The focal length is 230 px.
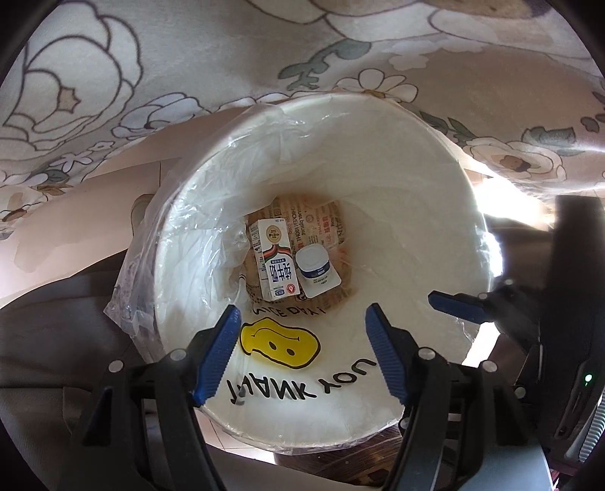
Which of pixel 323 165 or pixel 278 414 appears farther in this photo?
pixel 323 165

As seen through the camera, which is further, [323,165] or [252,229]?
[252,229]

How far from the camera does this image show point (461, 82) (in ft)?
0.200

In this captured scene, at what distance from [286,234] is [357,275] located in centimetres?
12.4

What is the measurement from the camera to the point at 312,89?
0.317 feet

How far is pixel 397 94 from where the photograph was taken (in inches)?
3.92

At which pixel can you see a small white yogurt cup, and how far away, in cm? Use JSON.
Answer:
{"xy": [316, 269], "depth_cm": 33.1}

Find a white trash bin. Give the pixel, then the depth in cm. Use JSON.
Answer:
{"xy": [435, 159], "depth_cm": 13.6}

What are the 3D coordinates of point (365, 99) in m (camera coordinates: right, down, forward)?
(0.035, -0.087, 0.108)

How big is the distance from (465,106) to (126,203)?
49.2 cm

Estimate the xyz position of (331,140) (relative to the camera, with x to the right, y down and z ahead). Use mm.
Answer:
(19, -80, 152)

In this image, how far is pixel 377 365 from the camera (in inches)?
8.54

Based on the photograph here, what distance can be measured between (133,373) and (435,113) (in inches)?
7.84

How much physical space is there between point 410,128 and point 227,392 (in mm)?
224

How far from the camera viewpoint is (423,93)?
3.52 inches

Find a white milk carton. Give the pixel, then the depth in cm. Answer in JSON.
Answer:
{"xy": [275, 261], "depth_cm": 33.8}

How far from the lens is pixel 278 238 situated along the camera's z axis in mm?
345

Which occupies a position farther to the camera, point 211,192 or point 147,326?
point 211,192

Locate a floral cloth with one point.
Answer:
(189, 57)

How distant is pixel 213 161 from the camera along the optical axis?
0.318 feet

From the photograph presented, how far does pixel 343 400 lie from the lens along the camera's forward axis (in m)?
0.186
